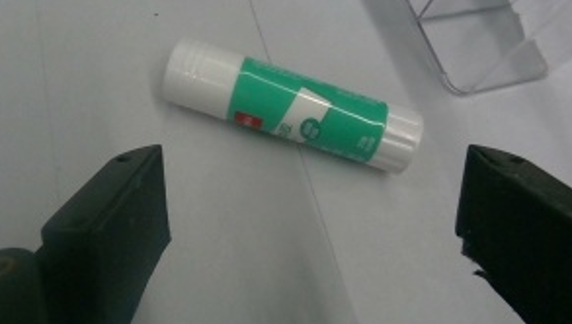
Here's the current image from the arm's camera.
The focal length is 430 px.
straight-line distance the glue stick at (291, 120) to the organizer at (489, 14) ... 13.2 centimetres
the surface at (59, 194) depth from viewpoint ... 15.1 centimetres
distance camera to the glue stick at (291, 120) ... 15.5 centimetres
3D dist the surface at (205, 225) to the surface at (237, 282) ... 2.3 centimetres
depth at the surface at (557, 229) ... 7.2 centimetres
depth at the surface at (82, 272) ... 6.5 centimetres
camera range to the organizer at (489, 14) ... 21.5 centimetres
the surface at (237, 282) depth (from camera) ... 15.2 centimetres
